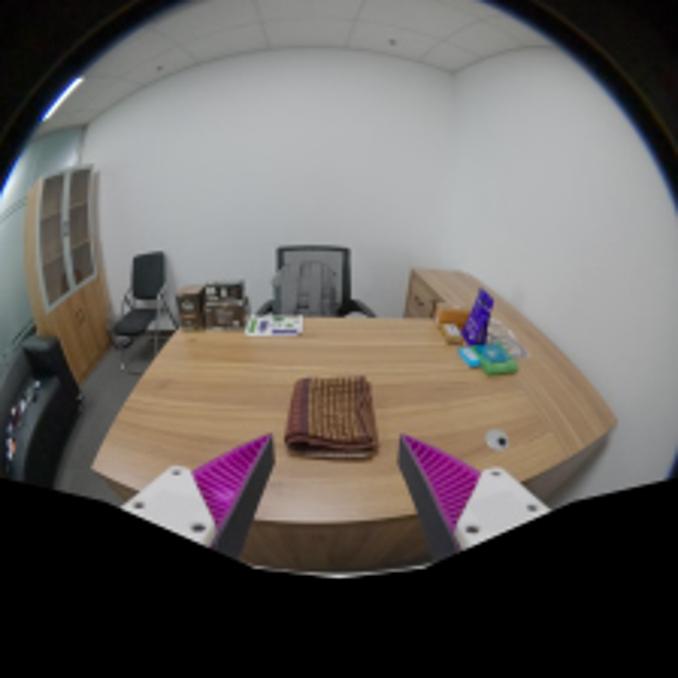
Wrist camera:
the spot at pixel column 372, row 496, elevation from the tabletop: 0 millimeters
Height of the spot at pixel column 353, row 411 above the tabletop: 36 millimeters
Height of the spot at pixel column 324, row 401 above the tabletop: 43 millimeters
